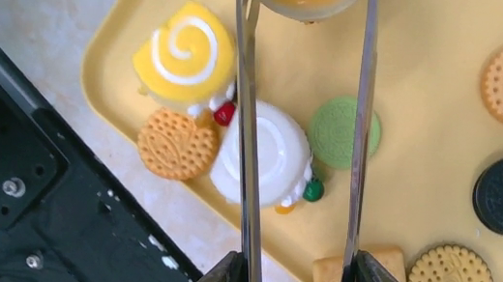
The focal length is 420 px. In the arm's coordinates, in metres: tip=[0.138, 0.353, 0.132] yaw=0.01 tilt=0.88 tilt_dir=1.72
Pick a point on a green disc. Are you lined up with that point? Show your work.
Green disc: at (333, 124)
Going straight down, the gripper lands at: (332, 235)
Offset right in the image ≈ 0.001 m
Offset up in the image ≈ 0.068 m
Image right, in the arm's axes = (cos(yaw), sin(yaw)) = (cos(0.01), sin(0.01)) = (1.000, 0.010)
Image up, in the arm's axes = (-sin(yaw), cos(yaw)) = (-0.010, 1.000)
Move = offset right × image right + offset up × image up = 0.001 × (1.000, 0.010) + 0.068 × (-0.010, 1.000) = (0.000, 0.068) m
Goal = tip + move = (0.138, 0.353) + (0.000, 0.068) = (0.138, 0.421) m
Distance to move = √(0.000² + 0.068²) = 0.068 m
Lined up (within 0.02 m)? 0.068 ≥ 0.02, so no
